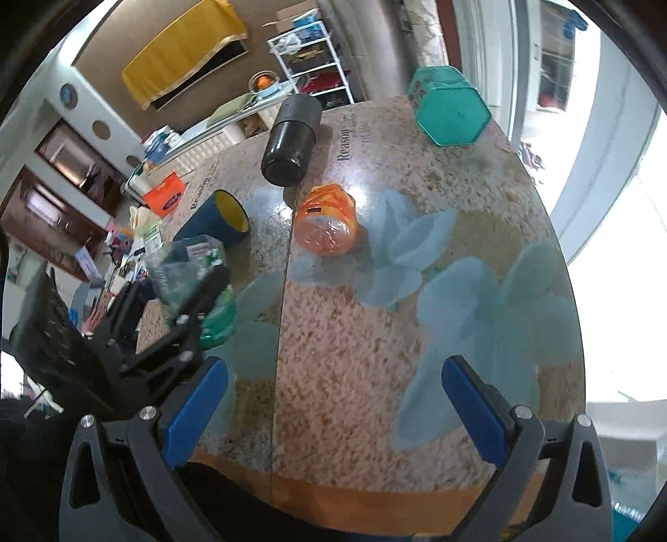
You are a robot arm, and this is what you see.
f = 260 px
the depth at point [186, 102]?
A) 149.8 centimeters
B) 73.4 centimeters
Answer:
A) 149.8 centimeters
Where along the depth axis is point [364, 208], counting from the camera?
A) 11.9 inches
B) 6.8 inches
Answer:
A) 11.9 inches
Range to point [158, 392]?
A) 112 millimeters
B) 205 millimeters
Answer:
A) 112 millimeters
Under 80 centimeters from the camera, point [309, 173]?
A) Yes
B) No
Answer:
A) Yes
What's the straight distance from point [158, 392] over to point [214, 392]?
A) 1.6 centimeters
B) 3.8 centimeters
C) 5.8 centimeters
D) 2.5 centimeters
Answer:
C) 5.8 centimeters
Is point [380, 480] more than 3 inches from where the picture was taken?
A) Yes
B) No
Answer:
A) Yes
